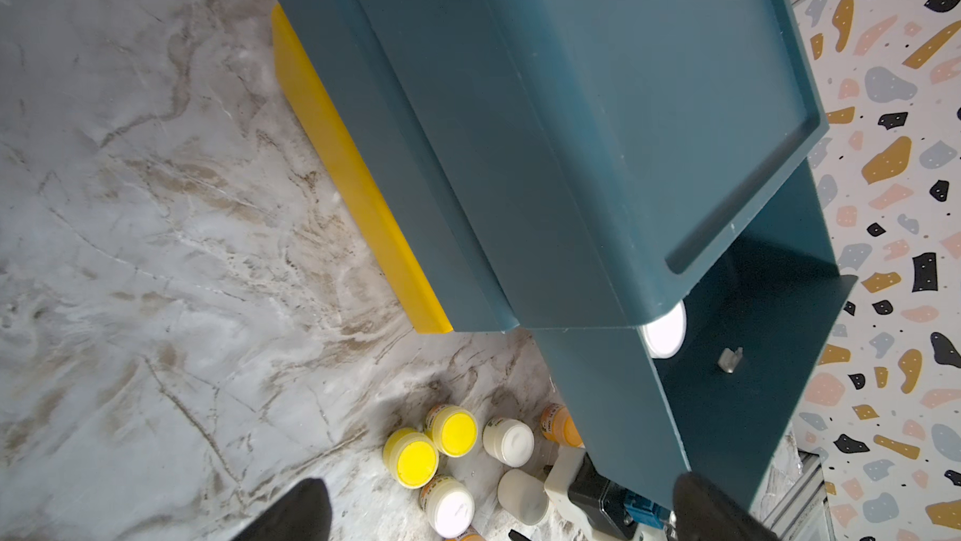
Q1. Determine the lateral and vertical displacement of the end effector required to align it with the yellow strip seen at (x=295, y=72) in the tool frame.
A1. 12.3 centimeters to the left; 10.2 centimeters up

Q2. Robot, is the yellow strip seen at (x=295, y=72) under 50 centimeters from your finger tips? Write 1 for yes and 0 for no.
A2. 1

